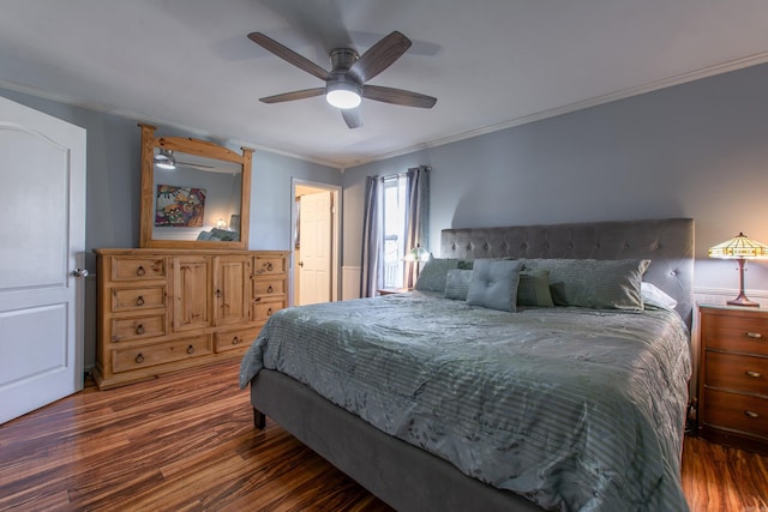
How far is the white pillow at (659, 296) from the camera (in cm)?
239.3
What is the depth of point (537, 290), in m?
2.430
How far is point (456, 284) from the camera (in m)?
2.779
